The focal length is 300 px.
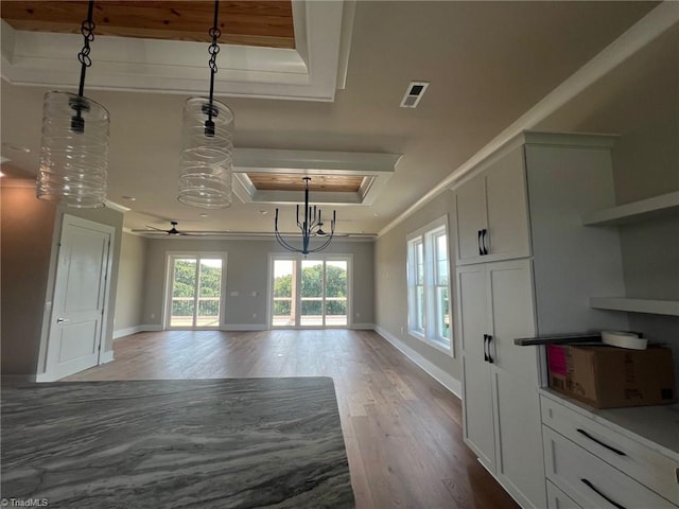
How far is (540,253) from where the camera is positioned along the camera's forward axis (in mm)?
1754

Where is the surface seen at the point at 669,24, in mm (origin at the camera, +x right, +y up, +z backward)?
(1530, 1063, -1378)

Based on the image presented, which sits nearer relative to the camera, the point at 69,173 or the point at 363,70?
the point at 69,173

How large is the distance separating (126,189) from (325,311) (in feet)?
18.1

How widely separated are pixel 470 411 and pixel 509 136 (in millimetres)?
2306

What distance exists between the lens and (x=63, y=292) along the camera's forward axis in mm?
4145

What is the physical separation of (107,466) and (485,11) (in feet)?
7.17

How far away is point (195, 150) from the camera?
4.24ft

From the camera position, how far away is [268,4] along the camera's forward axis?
163cm

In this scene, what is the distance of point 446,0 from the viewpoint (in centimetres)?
136

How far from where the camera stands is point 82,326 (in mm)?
4516

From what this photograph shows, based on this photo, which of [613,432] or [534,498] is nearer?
[613,432]

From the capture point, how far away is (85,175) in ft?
3.97

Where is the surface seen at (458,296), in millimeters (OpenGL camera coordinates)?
(1040, -365, -2594)

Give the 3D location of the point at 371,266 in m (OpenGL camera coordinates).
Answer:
(0.94, -0.35, -8.64)

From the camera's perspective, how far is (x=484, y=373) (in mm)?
2205

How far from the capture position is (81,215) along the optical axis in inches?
174

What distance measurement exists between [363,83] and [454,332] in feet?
9.97

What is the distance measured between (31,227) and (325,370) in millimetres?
4484

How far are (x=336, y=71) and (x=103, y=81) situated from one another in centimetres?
146

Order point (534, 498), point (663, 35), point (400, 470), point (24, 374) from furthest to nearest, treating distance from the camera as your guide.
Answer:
point (24, 374)
point (400, 470)
point (534, 498)
point (663, 35)

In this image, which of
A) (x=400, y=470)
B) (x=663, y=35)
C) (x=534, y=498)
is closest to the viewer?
(x=663, y=35)

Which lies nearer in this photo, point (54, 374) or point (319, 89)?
point (319, 89)
